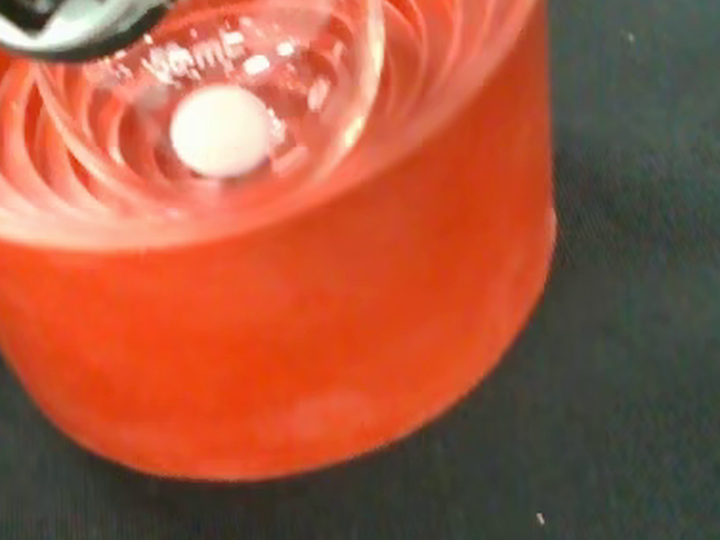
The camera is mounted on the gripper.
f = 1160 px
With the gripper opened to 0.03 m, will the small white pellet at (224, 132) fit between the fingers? Yes.
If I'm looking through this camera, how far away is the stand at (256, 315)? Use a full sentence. From the lens, the stand at (256, 315) is about 0.141 m away.
